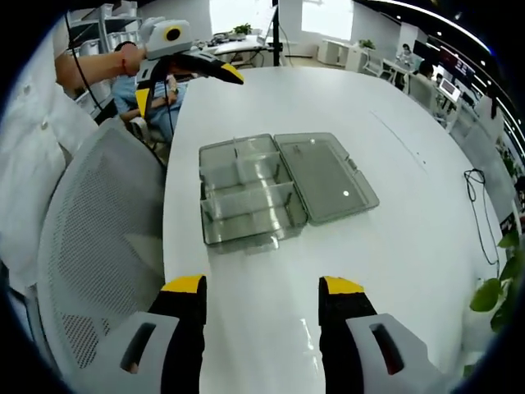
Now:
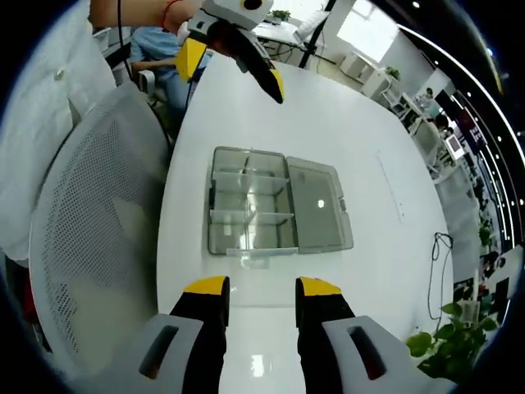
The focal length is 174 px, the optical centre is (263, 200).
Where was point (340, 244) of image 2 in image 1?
[363, 204]
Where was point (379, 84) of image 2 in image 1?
[358, 60]
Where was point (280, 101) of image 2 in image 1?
[241, 82]
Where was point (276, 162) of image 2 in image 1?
[264, 143]
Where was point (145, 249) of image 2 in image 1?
[152, 264]
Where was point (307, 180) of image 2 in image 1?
[304, 153]
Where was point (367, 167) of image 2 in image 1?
[368, 127]
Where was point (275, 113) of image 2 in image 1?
[257, 108]
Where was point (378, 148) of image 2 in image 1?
[374, 108]
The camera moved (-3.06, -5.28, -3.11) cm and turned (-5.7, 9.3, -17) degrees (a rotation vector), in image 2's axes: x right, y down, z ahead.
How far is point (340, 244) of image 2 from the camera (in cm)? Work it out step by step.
Match in image 1: (363, 204)
Lens distortion: too large to triangulate
Depth ≈ 26.3 cm
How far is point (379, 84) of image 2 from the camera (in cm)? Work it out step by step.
Match in image 1: (358, 60)
Lens distortion: too large to triangulate
Depth ≈ 232.2 cm
